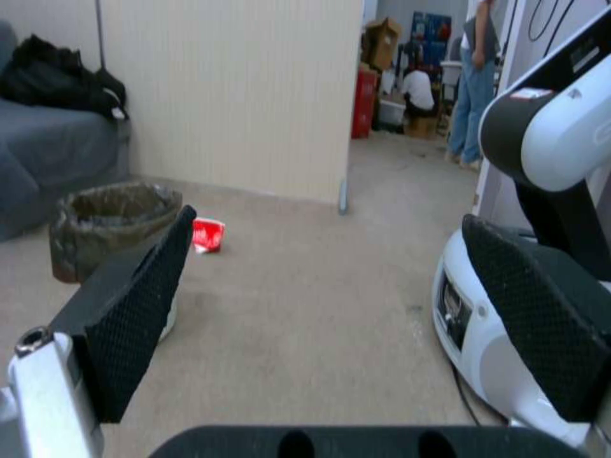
Q: Straight-line distance, the packet seen at (209,235) to the bin seen at (105,222)?
A: ~51.7cm
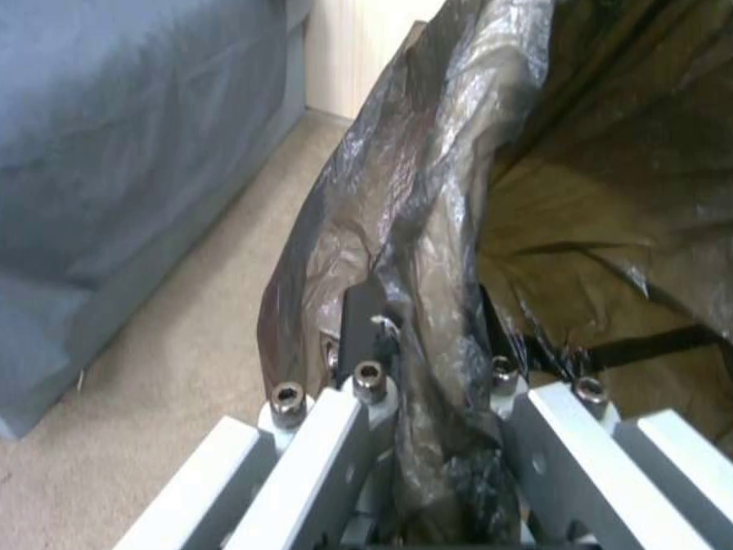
Q: Straight-line distance, point (136,357) to point (62,227)?
A: ~19.6cm
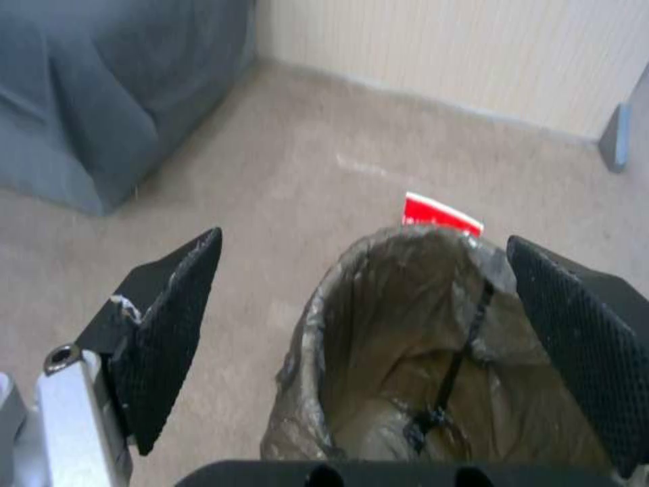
Q: Straight-line distance, the dark crinkled bag seen at (406,352) to point (218,430)?
A: ~26.4cm
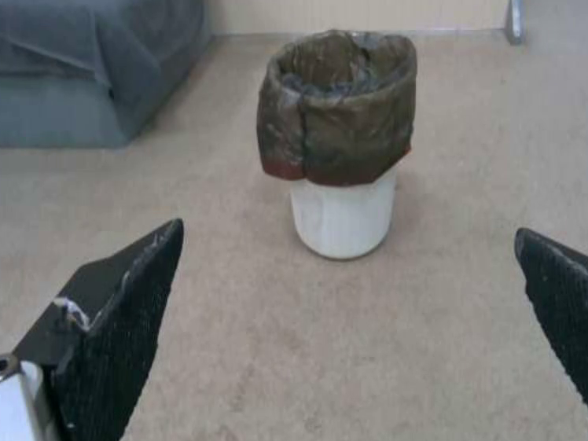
Q: Straight-line distance, point (1,221) to point (490,157)?
A: ~113.2cm
